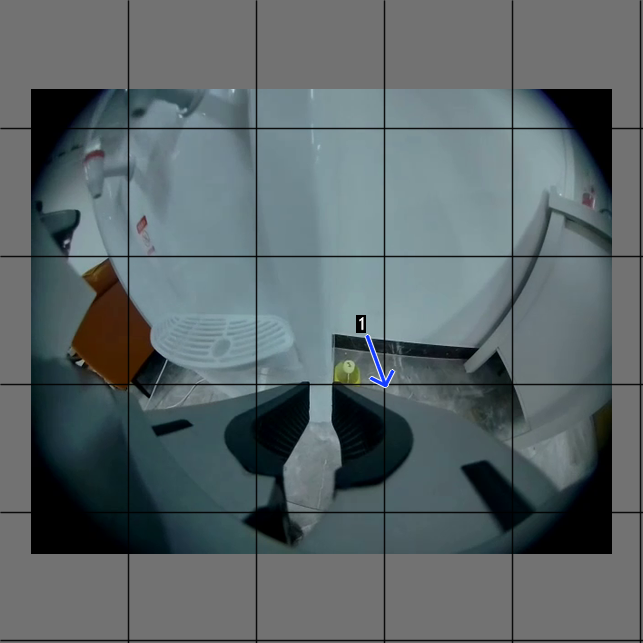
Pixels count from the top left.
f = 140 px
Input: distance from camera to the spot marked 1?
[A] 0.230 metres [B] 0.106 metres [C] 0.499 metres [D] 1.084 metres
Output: C
